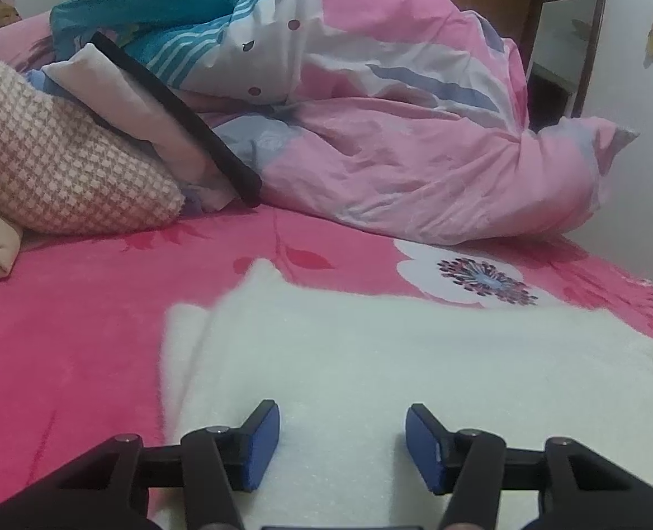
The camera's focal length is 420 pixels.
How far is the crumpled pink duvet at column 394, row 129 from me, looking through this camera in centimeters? 64.8 centimetres.
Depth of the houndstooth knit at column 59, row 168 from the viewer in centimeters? 32.8 centimetres.
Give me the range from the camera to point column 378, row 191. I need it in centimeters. 58.6 centimetres.
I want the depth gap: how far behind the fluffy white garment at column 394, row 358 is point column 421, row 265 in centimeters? 28.9 centimetres.
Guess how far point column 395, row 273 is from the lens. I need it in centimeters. 44.8 centimetres.
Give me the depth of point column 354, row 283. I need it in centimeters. 39.9 centimetres.
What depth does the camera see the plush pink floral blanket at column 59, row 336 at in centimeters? 21.3 centimetres.
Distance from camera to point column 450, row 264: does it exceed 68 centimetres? No.
